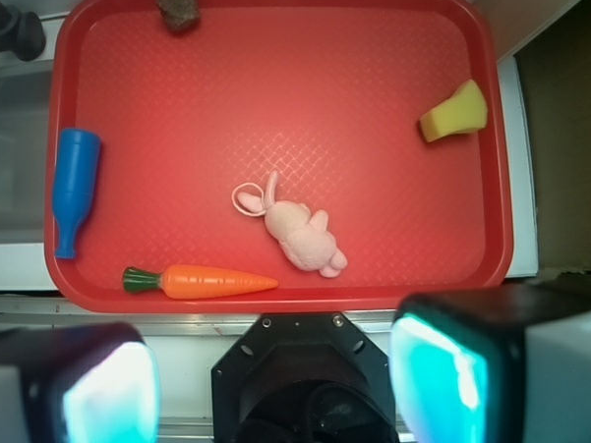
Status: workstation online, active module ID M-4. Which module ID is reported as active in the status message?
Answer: The active module ID is M-4.
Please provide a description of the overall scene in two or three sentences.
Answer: A red tray holds a pink plush rabbit with a loop, an orange carrot with a green top, a blue bottle, a yellow wedge-shaped object and a small brown object. Parts of a dark gripper with bright cyan-lit areas are visible along the bottom of the view.
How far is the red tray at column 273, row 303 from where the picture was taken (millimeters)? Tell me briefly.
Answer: About 264 mm.
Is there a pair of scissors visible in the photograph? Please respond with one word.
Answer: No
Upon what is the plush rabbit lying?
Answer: On a red tray.
